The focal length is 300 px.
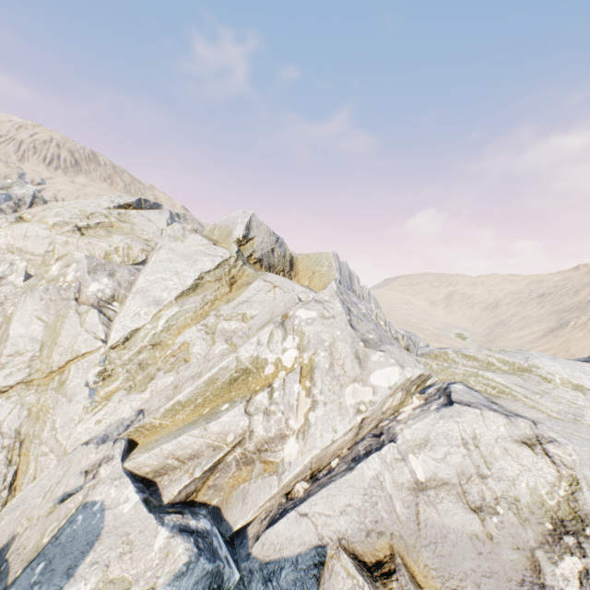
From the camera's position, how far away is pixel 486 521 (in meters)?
4.95

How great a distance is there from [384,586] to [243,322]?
10.5 metres

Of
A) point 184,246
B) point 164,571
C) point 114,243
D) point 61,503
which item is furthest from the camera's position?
point 114,243

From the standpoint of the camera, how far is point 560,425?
888 centimetres

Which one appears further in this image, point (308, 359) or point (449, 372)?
point (449, 372)

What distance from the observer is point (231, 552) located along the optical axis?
5.68 m

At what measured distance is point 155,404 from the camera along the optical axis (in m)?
10.8

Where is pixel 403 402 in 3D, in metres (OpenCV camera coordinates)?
(3.01, 2.99, 8.20)

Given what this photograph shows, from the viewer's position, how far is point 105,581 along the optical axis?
4.95 m

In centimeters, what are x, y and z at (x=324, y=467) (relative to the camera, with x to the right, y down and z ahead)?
(73, 420, 716)

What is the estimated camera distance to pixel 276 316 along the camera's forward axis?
10891 millimetres

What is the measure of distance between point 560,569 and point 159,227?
977 inches

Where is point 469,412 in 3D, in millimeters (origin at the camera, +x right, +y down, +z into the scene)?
(3623, 2437, 6117)

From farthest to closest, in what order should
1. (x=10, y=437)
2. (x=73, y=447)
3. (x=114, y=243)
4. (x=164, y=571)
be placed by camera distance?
(x=114, y=243), (x=10, y=437), (x=73, y=447), (x=164, y=571)

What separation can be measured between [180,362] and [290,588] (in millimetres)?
9394

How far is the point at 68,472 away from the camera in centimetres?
832

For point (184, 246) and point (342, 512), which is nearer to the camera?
point (342, 512)

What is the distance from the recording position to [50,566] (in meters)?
5.55

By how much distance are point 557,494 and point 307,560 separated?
4392 millimetres

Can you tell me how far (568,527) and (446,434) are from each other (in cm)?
198

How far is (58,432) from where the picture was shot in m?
11.8

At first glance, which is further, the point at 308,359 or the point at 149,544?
the point at 308,359

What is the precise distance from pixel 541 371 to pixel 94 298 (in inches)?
817
